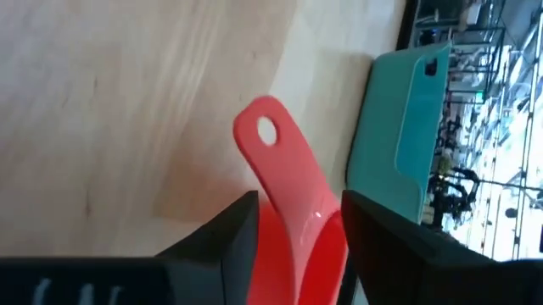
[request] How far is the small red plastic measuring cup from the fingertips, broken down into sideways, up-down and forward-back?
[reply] Right by 0.2 centimetres, then down by 1.7 centimetres, then back by 0.6 centimetres
